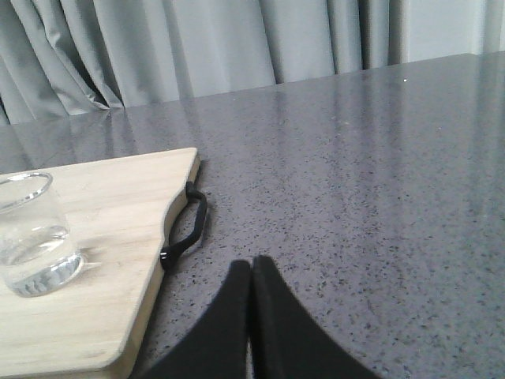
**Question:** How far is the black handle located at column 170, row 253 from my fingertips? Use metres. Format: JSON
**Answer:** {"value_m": 0.155}

